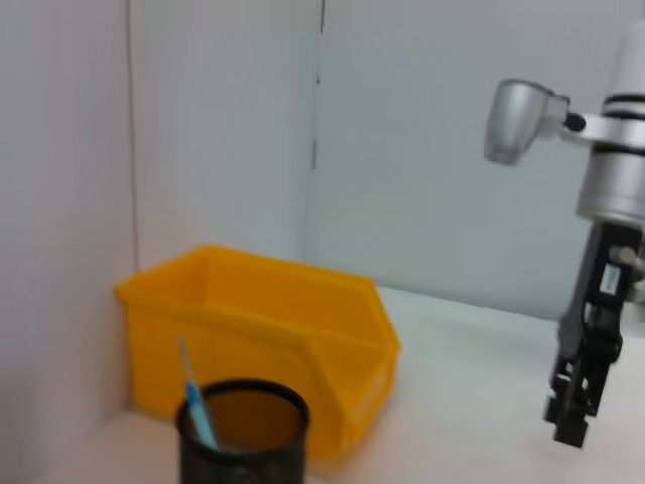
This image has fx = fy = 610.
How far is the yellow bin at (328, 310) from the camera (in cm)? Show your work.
Actual size ≈ 23.9 cm
Edges: (128, 322), (393, 380)
Size in the image = √((393 − 128)² + (380 − 322)²) = 271 px
Depth = focal length × actual size ÷ size in the image = 610 × 23.9 ÷ 271 = 53.8 cm
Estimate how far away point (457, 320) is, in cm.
79.0
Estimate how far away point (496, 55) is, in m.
0.757
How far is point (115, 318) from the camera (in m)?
0.521
